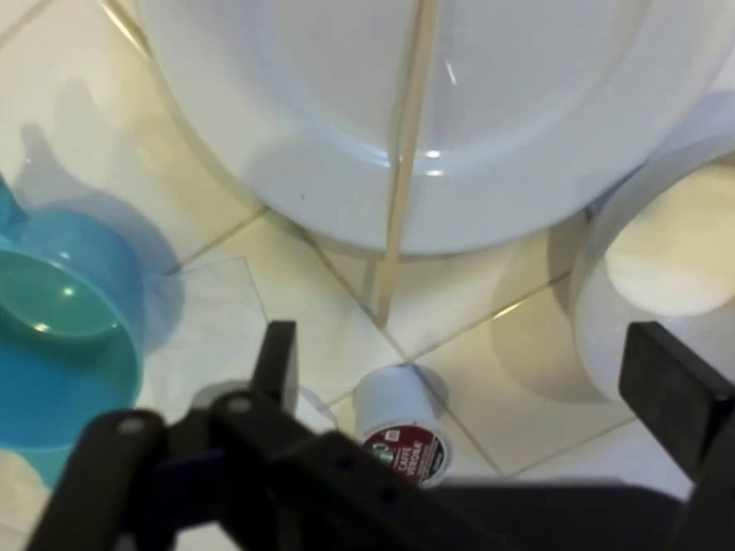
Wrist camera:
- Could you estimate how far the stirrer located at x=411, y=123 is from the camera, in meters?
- The depth is 0.244 m.
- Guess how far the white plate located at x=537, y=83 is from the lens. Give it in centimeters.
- The white plate located at x=537, y=83 sits about 23.9 cm away.
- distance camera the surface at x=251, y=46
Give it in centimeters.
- Around 22.1 cm.
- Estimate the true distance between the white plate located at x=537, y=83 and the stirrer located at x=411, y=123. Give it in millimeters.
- Close to 51 mm.
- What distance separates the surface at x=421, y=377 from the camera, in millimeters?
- Depth: 327 mm.
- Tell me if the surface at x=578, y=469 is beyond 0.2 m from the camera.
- Yes.
